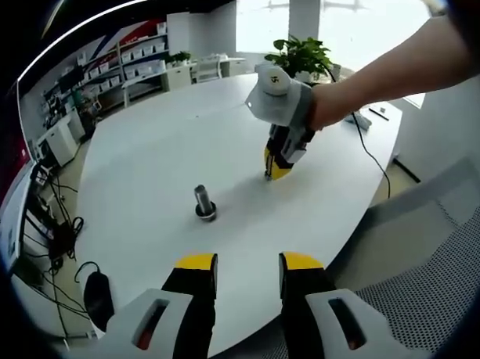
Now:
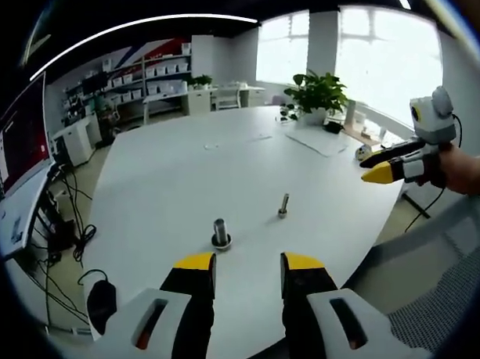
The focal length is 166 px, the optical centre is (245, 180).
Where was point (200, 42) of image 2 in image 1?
[175, 20]
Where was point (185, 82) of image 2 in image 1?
[163, 61]
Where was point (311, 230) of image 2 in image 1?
[300, 192]
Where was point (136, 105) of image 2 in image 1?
[116, 92]
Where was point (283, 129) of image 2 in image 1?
hidden
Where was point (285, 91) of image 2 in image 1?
[266, 57]
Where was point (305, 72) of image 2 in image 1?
[287, 38]
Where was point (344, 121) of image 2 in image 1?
[329, 84]
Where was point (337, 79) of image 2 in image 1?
[320, 43]
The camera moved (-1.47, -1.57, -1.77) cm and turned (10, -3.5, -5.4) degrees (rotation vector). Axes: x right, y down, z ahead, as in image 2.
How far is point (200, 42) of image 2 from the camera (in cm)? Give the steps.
Match in image 1: (175, 20)
Lens distortion: too large to triangulate
Depth ≈ 392.6 cm
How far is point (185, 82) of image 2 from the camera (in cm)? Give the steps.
Match in image 1: (163, 61)
Lens distortion: too large to triangulate
Depth ≈ 277.1 cm
